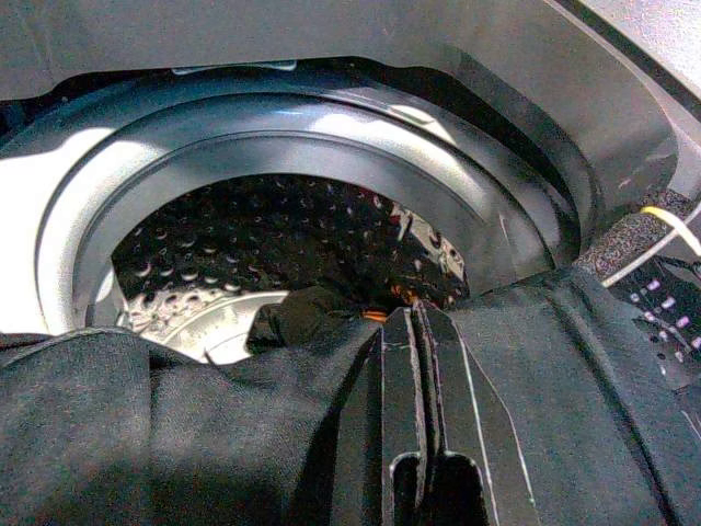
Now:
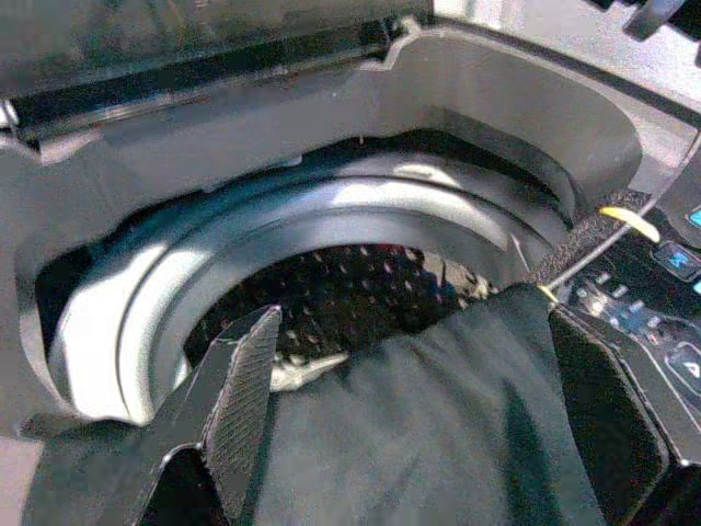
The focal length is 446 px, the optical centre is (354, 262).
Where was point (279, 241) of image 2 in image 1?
[245, 156]
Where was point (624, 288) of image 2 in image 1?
[672, 300]
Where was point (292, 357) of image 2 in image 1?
[227, 284]
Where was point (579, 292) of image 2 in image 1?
[632, 295]
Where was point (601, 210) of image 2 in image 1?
[647, 209]
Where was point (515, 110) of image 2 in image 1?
[542, 74]
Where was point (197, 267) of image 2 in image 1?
[146, 165]
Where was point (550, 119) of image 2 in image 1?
[578, 95]
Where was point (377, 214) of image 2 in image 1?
[358, 151]
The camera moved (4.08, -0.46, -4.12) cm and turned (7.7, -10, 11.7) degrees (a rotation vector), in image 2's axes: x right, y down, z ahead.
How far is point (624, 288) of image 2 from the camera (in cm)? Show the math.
Match in image 1: (672, 300)
Lens distortion: small
Corrected for the turn = (672, 300) rotated by (-7.7, 10, -11.7) degrees = (820, 286)
Parallax in x = 820 - 624 = 196 px
Pixels from centre = 820 - 354 = 466 px
Depth = (focal length × move right - pixels from centre × move ahead) / parallax = (446 × 4.08 - 466 × (-4.12)) / 196 = (1819.68 - (-1919.92)) / 196 = 3739.6 / 196 = 19.1 cm
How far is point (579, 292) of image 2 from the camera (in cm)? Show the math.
Match in image 1: (632, 295)
Lens distortion: small
Corrected for the turn = (632, 295) rotated by (-7.7, 10, -11.7) degrees = (766, 290)
Parallax in x = 766 - 579 = 187 px
Pixels from centre = 766 - 354 = 412 px
Depth = (focal length × move right - pixels from centre × move ahead) / parallax = (446 × 4.08 - 412 × (-4.12)) / 187 = (1819.68 - (-1697.44)) / 187 = 3517.12 / 187 = 18.8 cm
